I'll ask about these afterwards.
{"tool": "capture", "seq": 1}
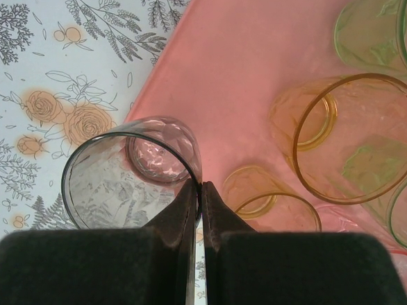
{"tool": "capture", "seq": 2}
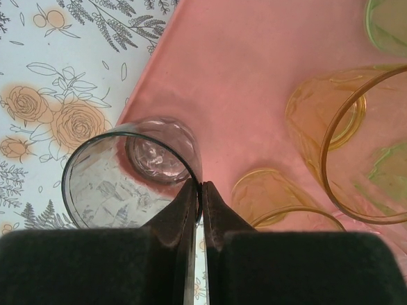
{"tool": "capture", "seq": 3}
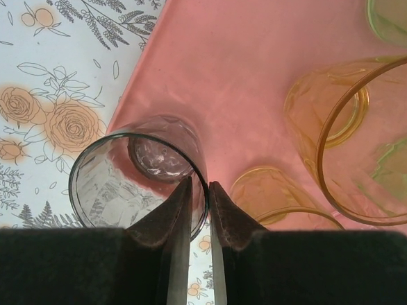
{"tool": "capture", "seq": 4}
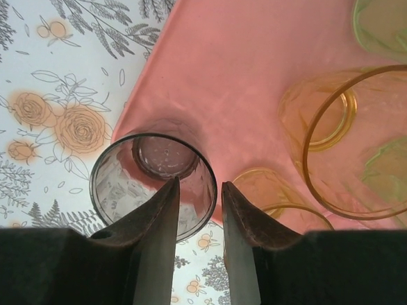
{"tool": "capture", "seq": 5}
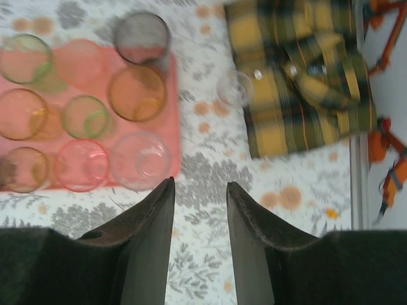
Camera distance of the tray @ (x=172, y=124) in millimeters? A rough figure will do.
523mm.
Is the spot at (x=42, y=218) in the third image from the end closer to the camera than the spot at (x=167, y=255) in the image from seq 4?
No.
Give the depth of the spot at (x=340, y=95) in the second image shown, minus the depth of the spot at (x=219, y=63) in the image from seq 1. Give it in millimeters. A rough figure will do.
-102mm.
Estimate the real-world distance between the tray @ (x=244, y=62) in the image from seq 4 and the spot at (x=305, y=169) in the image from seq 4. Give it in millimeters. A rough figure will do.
105mm.
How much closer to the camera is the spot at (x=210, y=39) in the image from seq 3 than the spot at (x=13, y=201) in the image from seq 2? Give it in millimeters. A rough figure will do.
46mm.
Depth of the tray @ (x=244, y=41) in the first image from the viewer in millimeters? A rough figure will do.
228mm.
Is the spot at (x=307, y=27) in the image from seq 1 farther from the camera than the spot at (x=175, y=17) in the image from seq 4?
Yes.
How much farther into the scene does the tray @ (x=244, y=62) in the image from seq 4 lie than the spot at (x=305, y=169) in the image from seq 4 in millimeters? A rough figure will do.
67mm.
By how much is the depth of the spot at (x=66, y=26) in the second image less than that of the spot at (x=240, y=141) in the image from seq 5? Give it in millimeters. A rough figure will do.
343mm.
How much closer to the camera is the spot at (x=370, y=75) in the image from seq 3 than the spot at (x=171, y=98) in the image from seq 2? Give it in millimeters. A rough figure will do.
96mm.
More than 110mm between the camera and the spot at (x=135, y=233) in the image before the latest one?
No.
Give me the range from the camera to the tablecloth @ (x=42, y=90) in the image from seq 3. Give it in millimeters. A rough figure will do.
199mm.
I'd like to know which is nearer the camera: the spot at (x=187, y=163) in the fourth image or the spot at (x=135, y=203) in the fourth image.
The spot at (x=135, y=203) in the fourth image.
